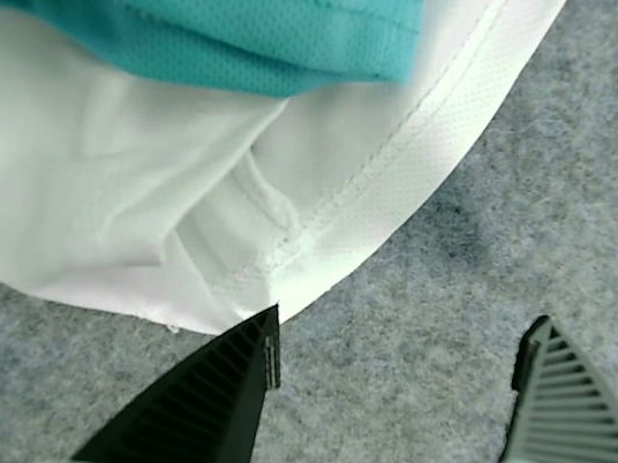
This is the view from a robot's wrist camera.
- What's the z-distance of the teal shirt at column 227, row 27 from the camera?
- ~8.7 centimeters.
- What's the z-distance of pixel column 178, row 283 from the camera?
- ~11.1 centimeters.
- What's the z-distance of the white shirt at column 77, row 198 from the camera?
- ~9.7 centimeters.
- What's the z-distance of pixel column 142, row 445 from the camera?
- ~8.3 centimeters.
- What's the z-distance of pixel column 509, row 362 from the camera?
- ~13.2 centimeters.
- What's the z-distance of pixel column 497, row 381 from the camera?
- ~13.4 centimeters.
